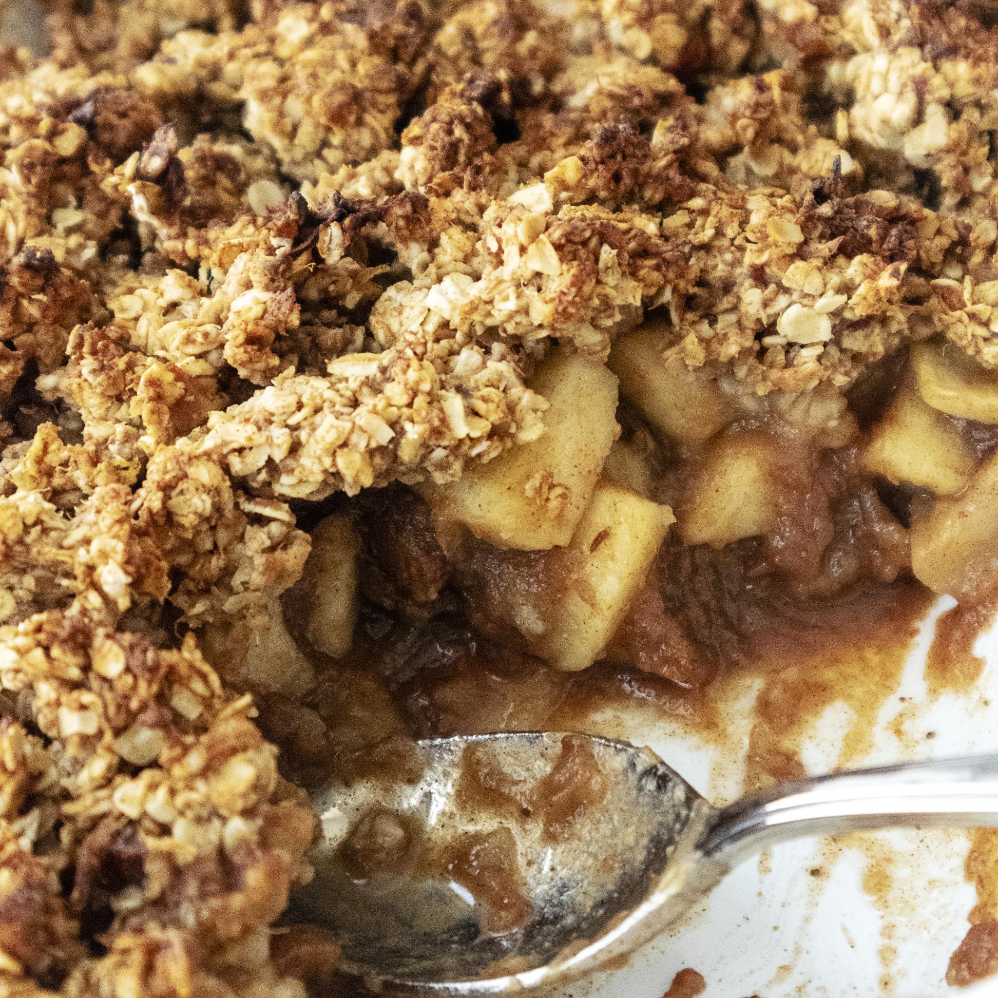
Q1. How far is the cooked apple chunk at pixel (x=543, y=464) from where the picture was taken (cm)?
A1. 20.3 centimetres

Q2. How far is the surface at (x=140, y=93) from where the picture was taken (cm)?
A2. 22.9 centimetres

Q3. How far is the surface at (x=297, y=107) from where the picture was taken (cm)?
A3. 22.0 centimetres

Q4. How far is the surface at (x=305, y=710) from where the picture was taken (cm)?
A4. 20.8 centimetres

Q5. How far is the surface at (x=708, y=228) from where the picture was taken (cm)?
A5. 20.6 centimetres

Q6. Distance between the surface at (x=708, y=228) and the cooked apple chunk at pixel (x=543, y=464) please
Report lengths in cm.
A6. 3.6 centimetres

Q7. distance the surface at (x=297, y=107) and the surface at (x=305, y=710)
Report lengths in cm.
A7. 8.0 centimetres

